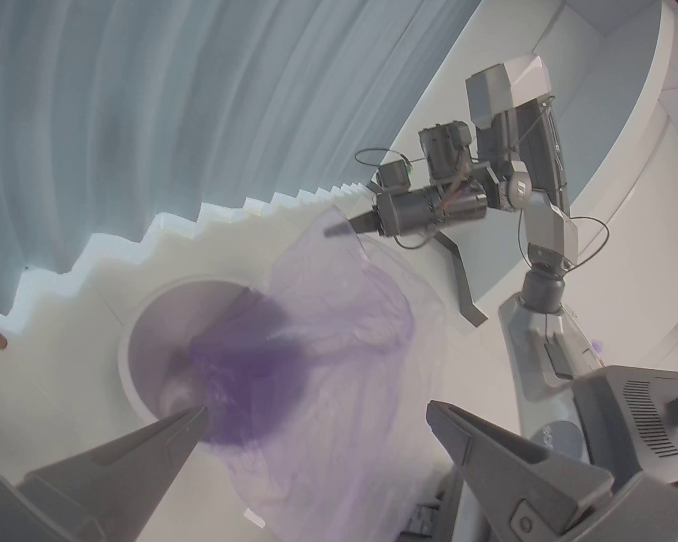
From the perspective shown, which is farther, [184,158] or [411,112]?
[411,112]

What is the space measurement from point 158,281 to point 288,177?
0.745 m

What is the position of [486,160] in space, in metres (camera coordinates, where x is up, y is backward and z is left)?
(0.142, -0.265, -0.190)

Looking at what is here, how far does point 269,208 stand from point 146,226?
58.7 cm

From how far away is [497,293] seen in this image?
1113 mm

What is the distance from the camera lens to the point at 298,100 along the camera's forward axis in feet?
2.420

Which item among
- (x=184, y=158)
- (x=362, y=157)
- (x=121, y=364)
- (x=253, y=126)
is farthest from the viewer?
(x=362, y=157)

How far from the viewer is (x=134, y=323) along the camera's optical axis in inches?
7.58

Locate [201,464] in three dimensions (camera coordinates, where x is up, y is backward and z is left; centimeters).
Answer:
(-32.7, -27.8, 22.6)

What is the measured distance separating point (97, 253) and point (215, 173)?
45.1cm

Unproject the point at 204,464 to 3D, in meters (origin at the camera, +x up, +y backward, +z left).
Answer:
(-0.328, -0.281, 0.223)

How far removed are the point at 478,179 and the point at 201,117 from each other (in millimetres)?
637

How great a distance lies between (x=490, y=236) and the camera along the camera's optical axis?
4.683 ft

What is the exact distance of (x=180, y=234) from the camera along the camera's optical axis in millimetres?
649

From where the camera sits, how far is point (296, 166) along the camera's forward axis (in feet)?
3.390

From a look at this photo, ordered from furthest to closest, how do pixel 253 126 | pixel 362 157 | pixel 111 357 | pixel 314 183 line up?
pixel 362 157
pixel 314 183
pixel 253 126
pixel 111 357

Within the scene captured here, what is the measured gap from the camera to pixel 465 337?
1.075 m

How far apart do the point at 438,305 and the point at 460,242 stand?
1.049 m

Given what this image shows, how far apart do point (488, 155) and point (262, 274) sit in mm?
636

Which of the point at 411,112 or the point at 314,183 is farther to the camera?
the point at 411,112

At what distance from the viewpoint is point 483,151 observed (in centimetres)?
26.8

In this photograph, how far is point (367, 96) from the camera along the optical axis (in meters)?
1.076

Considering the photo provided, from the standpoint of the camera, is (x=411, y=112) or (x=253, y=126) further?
(x=411, y=112)
